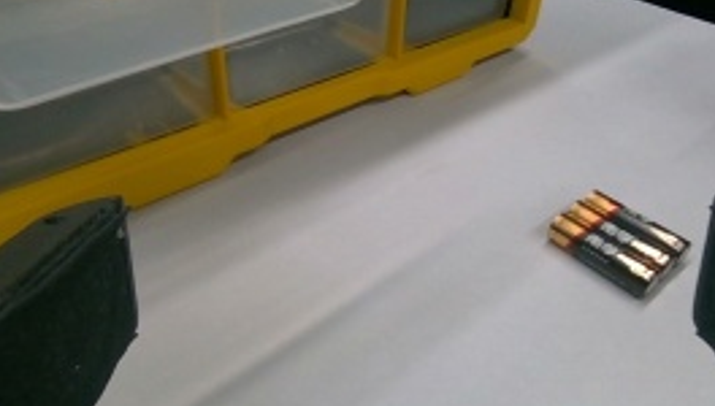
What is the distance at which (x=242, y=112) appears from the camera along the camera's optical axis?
0.983 ft

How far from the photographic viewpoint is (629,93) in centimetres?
39.6

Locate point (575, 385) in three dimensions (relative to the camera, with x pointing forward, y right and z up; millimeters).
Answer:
(215, 79, -66)

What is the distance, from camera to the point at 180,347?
0.216 metres

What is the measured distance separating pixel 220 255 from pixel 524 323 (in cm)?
12.9

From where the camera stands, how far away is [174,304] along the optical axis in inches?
9.13

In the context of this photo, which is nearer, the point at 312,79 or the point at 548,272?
the point at 548,272

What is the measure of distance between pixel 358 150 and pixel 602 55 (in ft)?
0.766

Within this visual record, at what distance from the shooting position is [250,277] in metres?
0.245

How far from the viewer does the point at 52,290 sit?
6.8 centimetres

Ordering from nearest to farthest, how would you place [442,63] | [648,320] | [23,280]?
[23,280], [648,320], [442,63]

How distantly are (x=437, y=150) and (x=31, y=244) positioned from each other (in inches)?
10.71

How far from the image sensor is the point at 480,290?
9.77 inches

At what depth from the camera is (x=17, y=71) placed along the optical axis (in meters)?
0.124

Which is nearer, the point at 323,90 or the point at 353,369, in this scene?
the point at 353,369

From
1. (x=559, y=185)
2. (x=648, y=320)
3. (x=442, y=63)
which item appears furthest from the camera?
(x=442, y=63)

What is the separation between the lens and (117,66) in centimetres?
13.7

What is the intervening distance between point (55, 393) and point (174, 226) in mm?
204

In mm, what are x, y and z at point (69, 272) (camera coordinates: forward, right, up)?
(71, -35, -8)

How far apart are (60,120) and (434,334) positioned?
0.178 meters

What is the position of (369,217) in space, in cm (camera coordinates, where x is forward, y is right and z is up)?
(28.0, 0.6, -0.7)

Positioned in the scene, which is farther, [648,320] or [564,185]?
[564,185]

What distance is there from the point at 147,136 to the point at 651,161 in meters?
0.272
